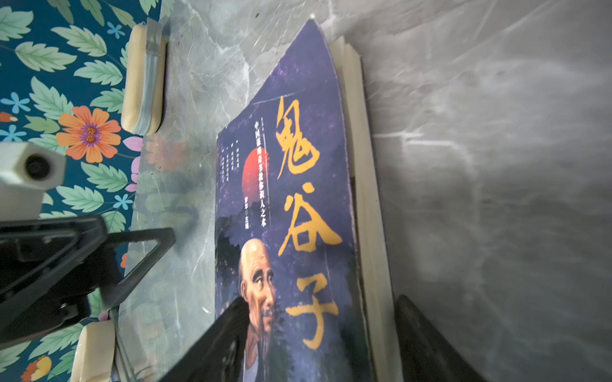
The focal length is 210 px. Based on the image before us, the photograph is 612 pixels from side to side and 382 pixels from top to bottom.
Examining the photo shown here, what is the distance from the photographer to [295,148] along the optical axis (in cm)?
11.1

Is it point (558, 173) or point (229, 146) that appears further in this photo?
point (229, 146)

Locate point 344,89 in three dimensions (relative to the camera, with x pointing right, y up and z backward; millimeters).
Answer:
(11, 39, -94)

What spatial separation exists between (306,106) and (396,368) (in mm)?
108

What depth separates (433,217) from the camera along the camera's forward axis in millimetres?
82

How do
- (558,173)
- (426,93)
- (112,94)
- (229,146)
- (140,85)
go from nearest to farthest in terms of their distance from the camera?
(558,173) < (426,93) < (229,146) < (140,85) < (112,94)

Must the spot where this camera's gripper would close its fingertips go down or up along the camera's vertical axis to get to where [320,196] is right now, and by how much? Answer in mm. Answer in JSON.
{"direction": "up", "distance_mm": 45}

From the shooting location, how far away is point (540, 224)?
0.065 m

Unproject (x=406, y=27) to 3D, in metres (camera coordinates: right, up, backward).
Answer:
(0.038, 0.065, -0.095)

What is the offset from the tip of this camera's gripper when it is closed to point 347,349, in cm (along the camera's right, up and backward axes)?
(1.1, -0.4, 1.9)

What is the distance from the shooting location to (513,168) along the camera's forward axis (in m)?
0.070

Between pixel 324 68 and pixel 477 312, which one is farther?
pixel 324 68

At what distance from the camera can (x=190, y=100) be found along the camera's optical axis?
0.238 meters

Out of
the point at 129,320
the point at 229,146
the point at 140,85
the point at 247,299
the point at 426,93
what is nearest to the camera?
the point at 426,93

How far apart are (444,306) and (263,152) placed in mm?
114

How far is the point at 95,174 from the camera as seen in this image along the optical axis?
449mm

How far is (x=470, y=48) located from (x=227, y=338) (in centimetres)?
13.1

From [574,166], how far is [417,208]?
0.045 metres

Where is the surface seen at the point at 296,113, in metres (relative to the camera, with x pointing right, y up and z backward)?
(-0.012, 0.035, -0.113)

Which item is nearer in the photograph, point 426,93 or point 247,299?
point 426,93

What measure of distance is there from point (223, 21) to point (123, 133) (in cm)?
44.0

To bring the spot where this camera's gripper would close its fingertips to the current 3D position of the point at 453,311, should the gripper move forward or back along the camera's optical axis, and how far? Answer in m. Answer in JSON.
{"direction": "back", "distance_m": 0.019}

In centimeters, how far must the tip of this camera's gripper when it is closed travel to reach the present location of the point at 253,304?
4.3

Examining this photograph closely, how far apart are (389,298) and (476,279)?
30 mm

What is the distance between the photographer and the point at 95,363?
1.190ft

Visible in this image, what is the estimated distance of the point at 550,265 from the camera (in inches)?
2.49

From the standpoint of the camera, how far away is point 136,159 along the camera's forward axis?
49.5 centimetres
